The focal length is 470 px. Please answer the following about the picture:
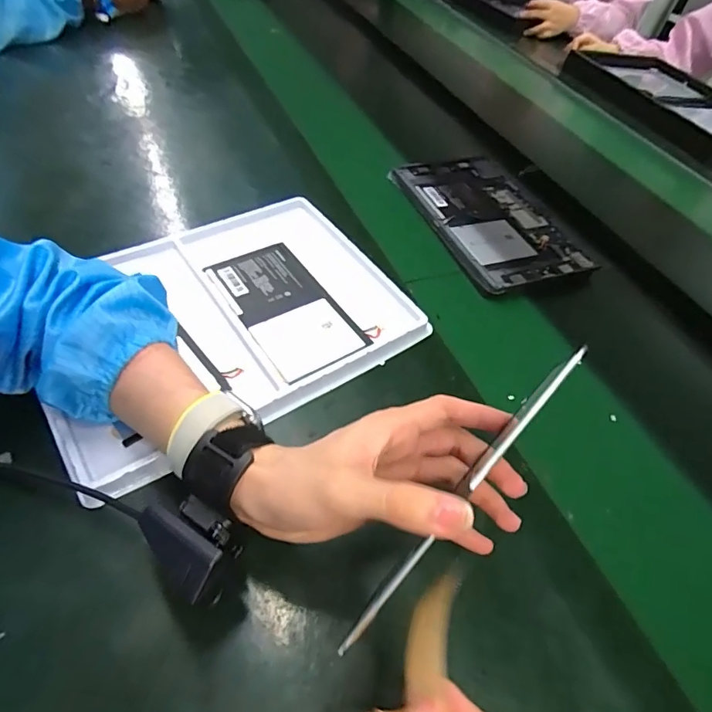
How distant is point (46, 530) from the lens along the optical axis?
31.6 cm

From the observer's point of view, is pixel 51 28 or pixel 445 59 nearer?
pixel 51 28

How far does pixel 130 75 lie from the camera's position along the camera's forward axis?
0.82m

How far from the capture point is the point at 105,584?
29.8cm

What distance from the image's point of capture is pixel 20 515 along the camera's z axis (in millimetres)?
320

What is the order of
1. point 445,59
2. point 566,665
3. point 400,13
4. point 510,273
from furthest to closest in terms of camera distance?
point 400,13, point 445,59, point 510,273, point 566,665

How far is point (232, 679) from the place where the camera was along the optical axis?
27.4 cm

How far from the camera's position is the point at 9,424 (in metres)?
0.38

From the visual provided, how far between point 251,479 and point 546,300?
15.93 inches

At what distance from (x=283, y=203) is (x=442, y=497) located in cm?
43.9

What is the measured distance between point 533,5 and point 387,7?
39.0 centimetres

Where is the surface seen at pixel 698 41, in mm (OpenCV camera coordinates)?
(870, -800, 1192)

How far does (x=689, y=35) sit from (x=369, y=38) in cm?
83.9

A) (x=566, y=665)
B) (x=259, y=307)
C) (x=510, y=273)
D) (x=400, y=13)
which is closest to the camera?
(x=566, y=665)

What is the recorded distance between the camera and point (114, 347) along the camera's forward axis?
1.011 ft

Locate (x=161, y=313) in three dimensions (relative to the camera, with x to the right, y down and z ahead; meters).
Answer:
(-0.145, -0.031, 0.351)

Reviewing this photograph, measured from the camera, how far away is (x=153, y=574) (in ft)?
1.00

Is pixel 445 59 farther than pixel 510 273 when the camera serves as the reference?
Yes

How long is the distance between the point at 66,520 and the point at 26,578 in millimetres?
38

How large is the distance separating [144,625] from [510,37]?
154.4 cm

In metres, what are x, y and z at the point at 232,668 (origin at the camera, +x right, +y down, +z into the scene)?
(-0.073, 0.185, 0.277)

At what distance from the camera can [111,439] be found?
356mm
